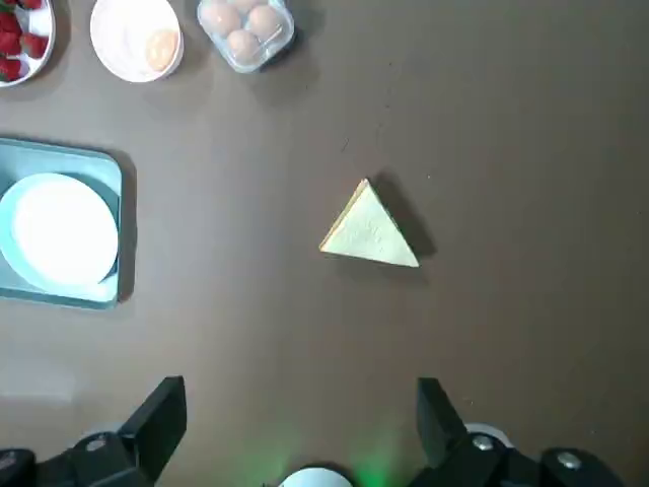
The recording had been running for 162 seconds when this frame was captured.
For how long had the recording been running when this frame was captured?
162 seconds
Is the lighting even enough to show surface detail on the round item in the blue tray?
No, the round item in the blue tray is overexposed and appears as a nearly featureless bright white area.
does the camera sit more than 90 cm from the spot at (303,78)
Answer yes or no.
No
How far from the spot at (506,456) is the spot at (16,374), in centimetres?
~83.2 cm
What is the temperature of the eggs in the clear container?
The temperature of the eggs cannot be determined from the photo.
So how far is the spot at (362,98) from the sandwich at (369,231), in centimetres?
~19.1 cm
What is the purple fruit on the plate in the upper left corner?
The fruit is red, not purple.
